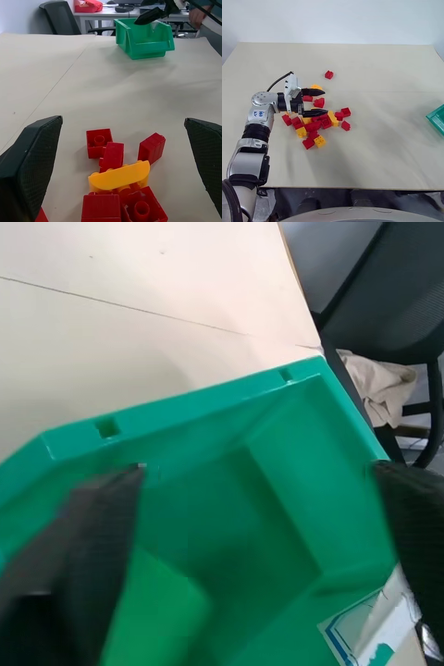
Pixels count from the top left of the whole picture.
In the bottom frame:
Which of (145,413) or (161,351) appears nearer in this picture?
(145,413)

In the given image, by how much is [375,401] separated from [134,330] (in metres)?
0.791

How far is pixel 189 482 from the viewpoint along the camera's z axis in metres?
0.228

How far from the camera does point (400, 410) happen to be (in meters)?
0.947

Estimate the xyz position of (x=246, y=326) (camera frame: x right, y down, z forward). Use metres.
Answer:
(0.023, -0.108, 0.337)

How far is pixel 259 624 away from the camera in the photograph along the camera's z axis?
7.92 inches

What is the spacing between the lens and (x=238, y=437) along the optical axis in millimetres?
224

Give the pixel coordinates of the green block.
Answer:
(165, 611)

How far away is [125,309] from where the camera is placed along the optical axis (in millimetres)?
275

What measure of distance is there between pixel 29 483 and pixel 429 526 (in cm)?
10.0

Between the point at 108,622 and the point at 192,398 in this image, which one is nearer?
the point at 108,622

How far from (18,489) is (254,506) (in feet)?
0.531

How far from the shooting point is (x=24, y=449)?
102 mm

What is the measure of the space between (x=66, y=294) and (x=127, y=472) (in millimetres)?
214

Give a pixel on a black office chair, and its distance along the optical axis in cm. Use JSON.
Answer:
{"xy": [431, 277], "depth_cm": 78.7}

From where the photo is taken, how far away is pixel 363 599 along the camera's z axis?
0.168 meters

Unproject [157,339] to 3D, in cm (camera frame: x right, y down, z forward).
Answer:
(-4.8, -7.8, 27.7)

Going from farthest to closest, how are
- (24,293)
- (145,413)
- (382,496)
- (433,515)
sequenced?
(24,293)
(145,413)
(382,496)
(433,515)

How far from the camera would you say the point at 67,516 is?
0.068m
